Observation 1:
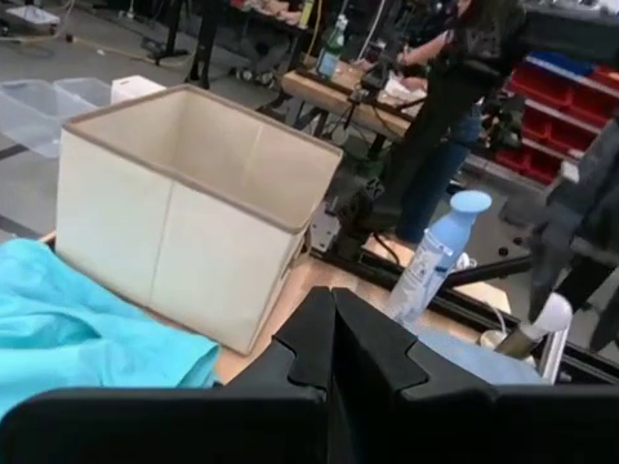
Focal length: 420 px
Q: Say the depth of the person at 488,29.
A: Roughly 52.8 cm.
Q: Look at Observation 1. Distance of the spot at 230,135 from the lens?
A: Roughly 69.6 cm.
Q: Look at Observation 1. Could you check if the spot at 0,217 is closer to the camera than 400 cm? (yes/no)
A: Yes.
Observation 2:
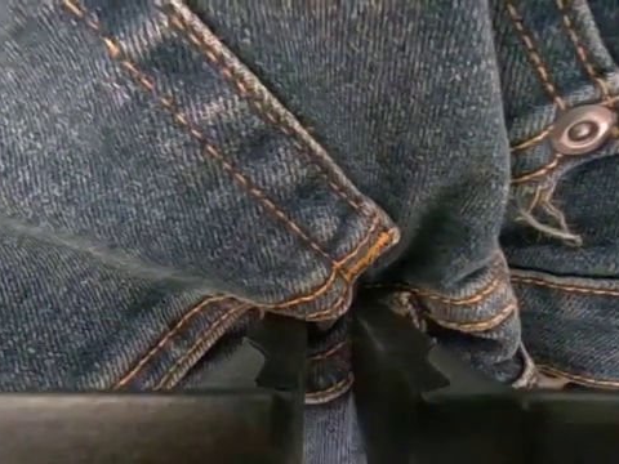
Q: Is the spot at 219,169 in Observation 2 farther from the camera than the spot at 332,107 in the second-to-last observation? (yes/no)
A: No.
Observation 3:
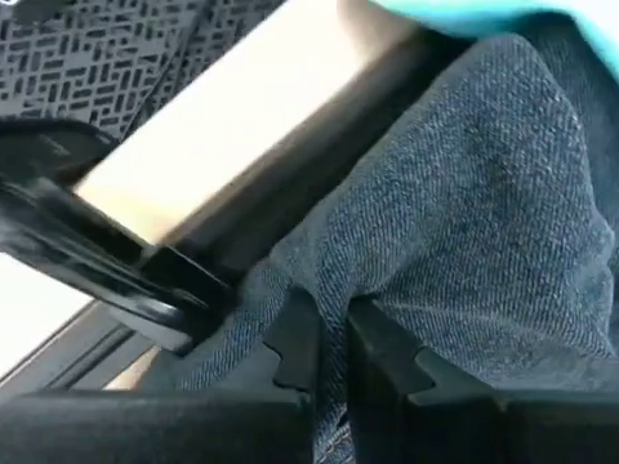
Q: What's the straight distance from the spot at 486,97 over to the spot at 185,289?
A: Roughly 8.7 cm.
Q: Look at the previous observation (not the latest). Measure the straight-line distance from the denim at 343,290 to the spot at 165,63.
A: Roughly 5.2 cm.
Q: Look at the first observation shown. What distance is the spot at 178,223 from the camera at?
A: Roughly 49.8 cm.
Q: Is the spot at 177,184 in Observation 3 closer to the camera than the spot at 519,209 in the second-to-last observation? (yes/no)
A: No.
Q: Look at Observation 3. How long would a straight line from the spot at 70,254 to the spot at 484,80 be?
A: Roughly 10.1 cm.
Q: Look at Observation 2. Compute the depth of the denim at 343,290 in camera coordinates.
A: Roughly 8.4 cm.
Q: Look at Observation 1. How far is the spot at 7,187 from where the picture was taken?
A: Roughly 207.6 cm.
